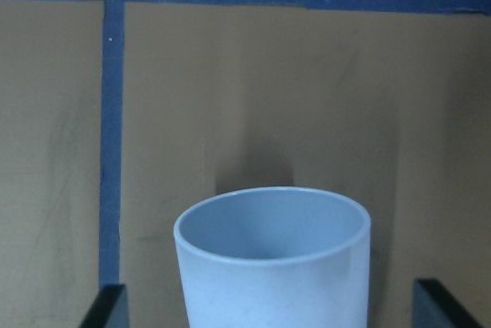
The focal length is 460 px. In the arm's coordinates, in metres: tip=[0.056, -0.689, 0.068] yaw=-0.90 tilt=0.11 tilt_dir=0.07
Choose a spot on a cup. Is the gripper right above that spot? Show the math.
Cup: at (272, 283)
Going straight down, the gripper lands at: (266, 291)
Offset right in the picture ≈ 0.001 m
Offset up in the picture ≈ 0.004 m
Picture right, in the arm's axes = (cos(yaw), sin(yaw)) = (cos(-0.90), sin(-0.90)) = (0.622, -0.783)
Picture up, in the arm's axes = (-sin(yaw), cos(yaw)) = (0.783, 0.622)
Move = offset right × picture right + offset up × picture up = 0.001 × (0.622, -0.783) + 0.004 × (0.783, 0.622) = (0.004, 0.002) m
Goal = tip + move = (0.056, -0.689) + (0.004, 0.002) = (0.060, -0.687) m
Length of the move = √(0.004² + 0.002²) = 0.004 m
Lined up (within 0.02 m)? 0.004 < 0.02, so yes
